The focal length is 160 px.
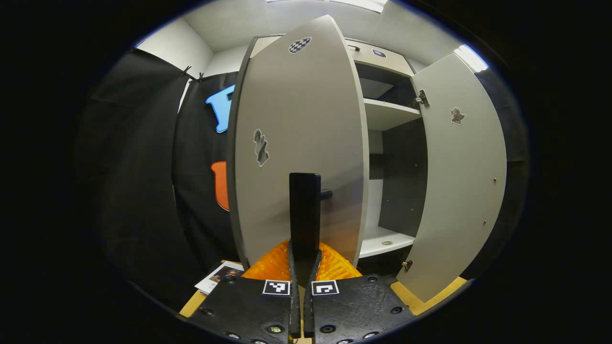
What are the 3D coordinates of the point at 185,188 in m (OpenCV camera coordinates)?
(-0.500, 0.062, 0.495)

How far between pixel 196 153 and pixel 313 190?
61.4cm

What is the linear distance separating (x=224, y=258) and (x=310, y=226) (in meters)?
0.677

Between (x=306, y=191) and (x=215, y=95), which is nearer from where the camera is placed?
(x=306, y=191)

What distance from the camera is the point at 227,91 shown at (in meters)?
0.535

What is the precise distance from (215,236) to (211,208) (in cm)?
14.4

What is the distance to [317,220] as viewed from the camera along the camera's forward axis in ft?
0.371

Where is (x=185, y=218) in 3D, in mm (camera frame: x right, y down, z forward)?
(-516, 212, 489)

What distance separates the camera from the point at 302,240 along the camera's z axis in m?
0.115

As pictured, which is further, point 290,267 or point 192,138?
point 192,138

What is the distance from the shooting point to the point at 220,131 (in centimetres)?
53.4

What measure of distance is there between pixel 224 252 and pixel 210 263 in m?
0.133

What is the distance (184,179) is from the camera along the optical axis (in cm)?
49.6

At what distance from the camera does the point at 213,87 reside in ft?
1.716

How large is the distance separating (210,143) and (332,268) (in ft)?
2.088

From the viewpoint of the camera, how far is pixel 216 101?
1.729 feet

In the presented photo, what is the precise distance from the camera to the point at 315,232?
113 millimetres

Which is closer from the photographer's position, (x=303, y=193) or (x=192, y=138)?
(x=303, y=193)

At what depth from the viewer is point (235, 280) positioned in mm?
61

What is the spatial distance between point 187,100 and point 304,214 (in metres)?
0.810

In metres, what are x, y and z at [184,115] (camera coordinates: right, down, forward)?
(-0.556, -0.313, 0.489)
